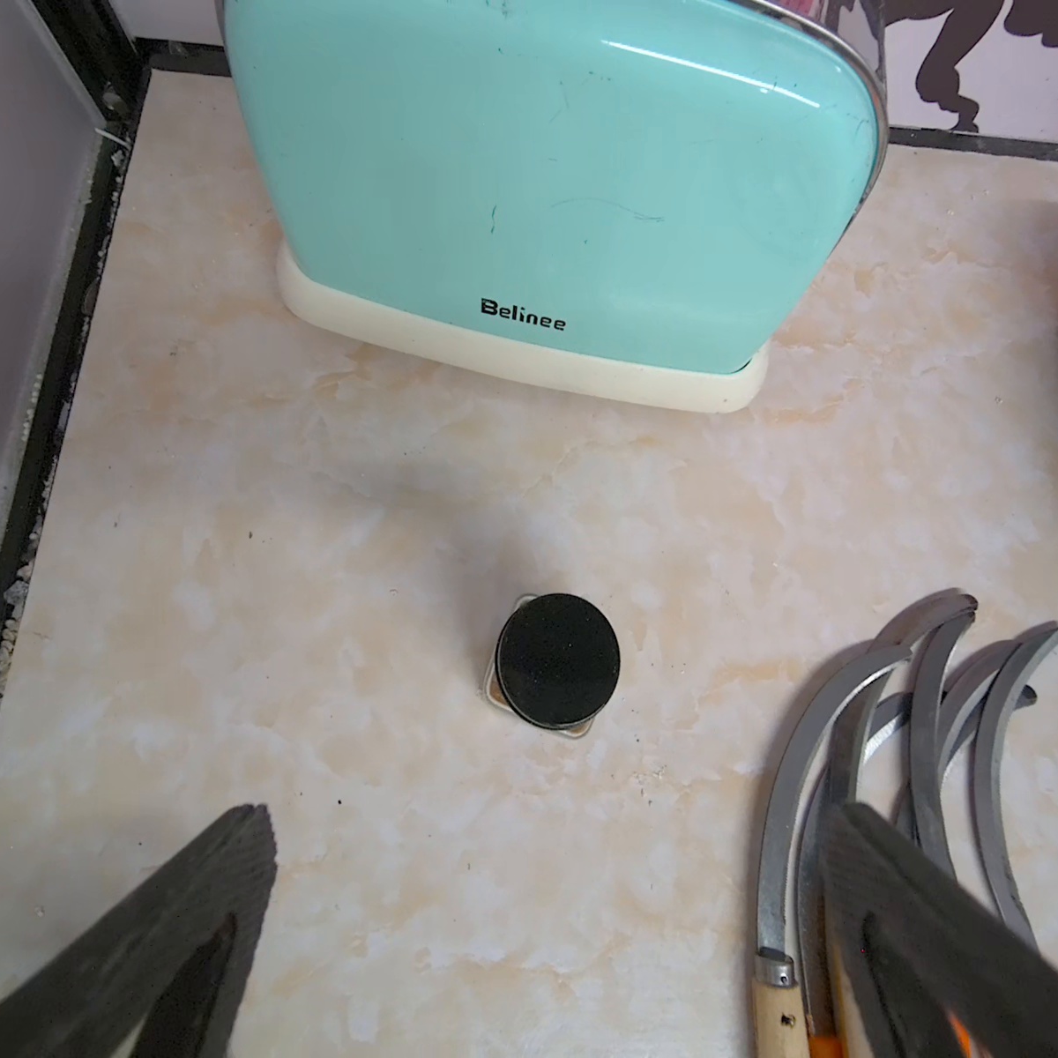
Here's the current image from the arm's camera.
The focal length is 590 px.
### Scrolling through this picture from its upper end, which of the black lid or the mint-green toaster do you come across first?
the mint-green toaster

### If you index the photo as a matrix with rows counted from the top, does the black lid sit in an earlier row than the mint-green toaster?
no

